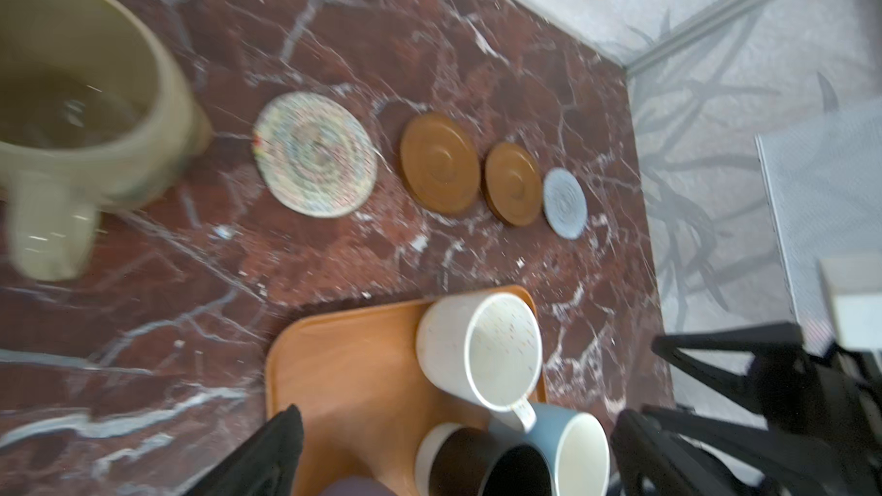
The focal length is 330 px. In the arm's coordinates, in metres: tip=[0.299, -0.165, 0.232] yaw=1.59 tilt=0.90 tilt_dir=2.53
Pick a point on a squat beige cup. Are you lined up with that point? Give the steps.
Squat beige cup: at (100, 125)
Going straight down, the gripper lands at: (292, 362)
Offset right in the image ~ -0.131 m
Offset up in the image ~ 0.150 m
Image right, in the arm's axes = (cos(yaw), sin(yaw)) = (cos(1.59), sin(1.59)) = (-0.019, 1.000)
Image up, in the arm's axes = (-sin(yaw), cos(yaw)) = (-1.000, -0.019)
Move = offset right * image right + offset up * image up = -0.131 * (-0.019, 1.000) + 0.150 * (-1.000, -0.019) = (-0.148, -0.134) m
New position = tip + move = (0.299, -0.165) + (-0.148, -0.134) = (0.151, -0.299) m
Length of the move = sqrt((-0.148)**2 + (-0.134)**2) = 0.200 m
Lined up (within 0.02 m)? 0.200 >= 0.02, so no
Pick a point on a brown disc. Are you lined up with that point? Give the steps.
Brown disc: at (440, 161)
Going straight down, the gripper lands at: (292, 362)
Offset right in the image ~ 0.137 m
Offset up in the image ~ 0.198 m
Image right, in the arm's axes = (cos(yaw), sin(yaw)) = (cos(1.59), sin(1.59)) = (-0.019, 1.000)
Image up, in the arm's axes = (-sin(yaw), cos(yaw)) = (-1.000, -0.019)
Move = offset right * image right + offset up * image up = 0.137 * (-0.019, 1.000) + 0.198 * (-1.000, -0.019) = (-0.201, 0.133) m
New position = tip + move = (0.299, -0.165) + (-0.201, 0.133) = (0.098, -0.032) m
Length of the move = sqrt((-0.201)**2 + 0.133**2) = 0.241 m
Lined up (within 0.02 m)? 0.241 >= 0.02, so no
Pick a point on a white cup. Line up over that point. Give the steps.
White cup: at (488, 380)
Going straight down, the gripper lands at: (292, 362)
Offset right in the image ~ 0.161 m
Offset up in the image ~ -0.022 m
Image right, in the arm's axes = (cos(yaw), sin(yaw)) = (cos(1.59), sin(1.59)) = (-0.019, 1.000)
Image up, in the arm's axes = (-sin(yaw), cos(yaw)) = (-1.000, -0.019)
Move = offset right * image right + offset up * image up = 0.161 * (-0.019, 1.000) + (-0.022) * (-1.000, -0.019) = (0.019, 0.161) m
New position = tip + move = (0.299, -0.165) + (0.019, 0.161) = (0.318, -0.004) m
Length of the move = sqrt(0.019**2 + 0.161**2) = 0.162 m
Lined up already (within 0.02 m)? 0.162 >= 0.02, so no
